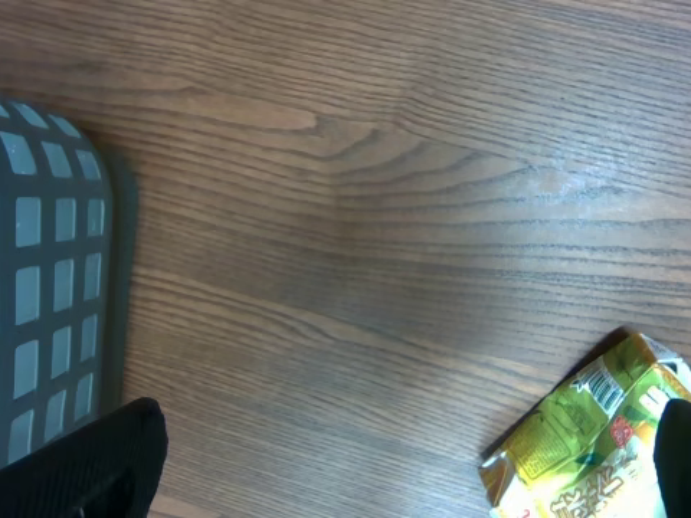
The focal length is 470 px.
Query: What depth does the camera see the green packet @ x=567, y=469 at (mm)? Answer in JSON.
Result: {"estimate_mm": 256}
Query: What would it take, sideways and vertically, for the arm to point at the green packet @ x=567, y=469 (mm)? Answer in JSON. Count right and down as positive.
Result: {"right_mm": 92, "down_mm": 144}
